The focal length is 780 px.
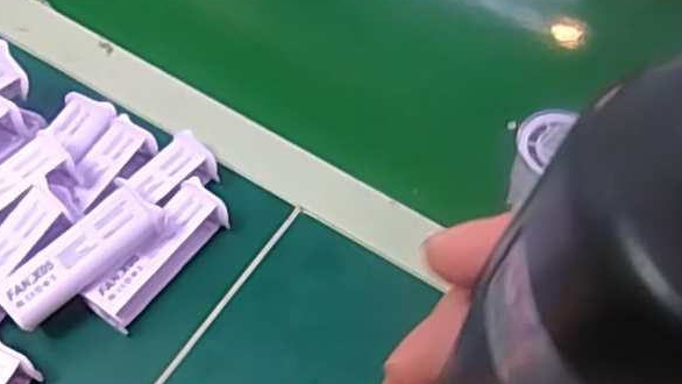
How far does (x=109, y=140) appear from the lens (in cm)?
51.2

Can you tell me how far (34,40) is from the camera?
0.598 m

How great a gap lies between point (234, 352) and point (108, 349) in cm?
7.5

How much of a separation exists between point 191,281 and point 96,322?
0.063 metres

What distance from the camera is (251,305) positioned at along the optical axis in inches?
19.03

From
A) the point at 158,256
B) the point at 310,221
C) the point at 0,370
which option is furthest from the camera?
the point at 310,221

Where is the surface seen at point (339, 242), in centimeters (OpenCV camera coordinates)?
(-0.2, 3.3, 50.9)

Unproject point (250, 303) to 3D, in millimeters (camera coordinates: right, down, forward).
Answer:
(-57, 70, 484)

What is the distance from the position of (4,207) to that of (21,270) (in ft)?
0.148

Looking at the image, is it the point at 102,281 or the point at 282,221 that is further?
the point at 282,221

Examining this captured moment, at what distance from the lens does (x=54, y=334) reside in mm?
462

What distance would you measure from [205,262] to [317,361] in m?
0.097

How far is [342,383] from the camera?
18.09 inches

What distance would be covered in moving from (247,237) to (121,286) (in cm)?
8.8

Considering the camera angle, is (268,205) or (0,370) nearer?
(0,370)

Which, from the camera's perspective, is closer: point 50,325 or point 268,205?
point 50,325

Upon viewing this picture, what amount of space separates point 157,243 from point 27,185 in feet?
0.272

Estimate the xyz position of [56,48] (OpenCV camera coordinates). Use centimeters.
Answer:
(-21.5, -10.8, 59.4)

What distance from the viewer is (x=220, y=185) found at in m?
0.530

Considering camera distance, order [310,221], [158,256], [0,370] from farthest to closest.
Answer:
[310,221] → [158,256] → [0,370]

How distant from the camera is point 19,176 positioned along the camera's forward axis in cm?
46.3

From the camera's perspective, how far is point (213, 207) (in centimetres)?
49.0

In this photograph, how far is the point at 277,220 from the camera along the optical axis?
1.694ft
